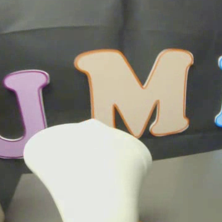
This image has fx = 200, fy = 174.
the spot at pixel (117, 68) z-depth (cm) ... 57.2
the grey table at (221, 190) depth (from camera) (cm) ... 34.6
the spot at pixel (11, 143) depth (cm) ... 57.3
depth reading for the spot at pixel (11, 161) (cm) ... 59.1
